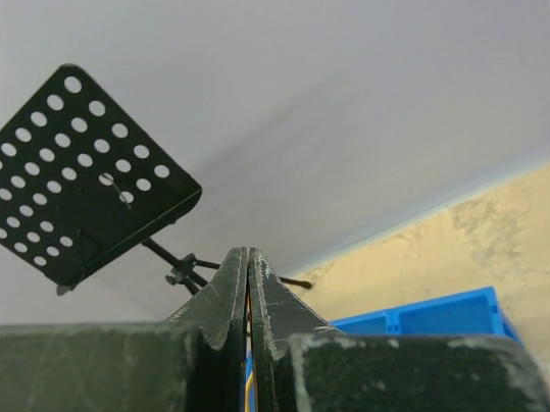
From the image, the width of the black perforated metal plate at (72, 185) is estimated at 27.1 centimetres.
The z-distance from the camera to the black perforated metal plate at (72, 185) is 64.9 centimetres.
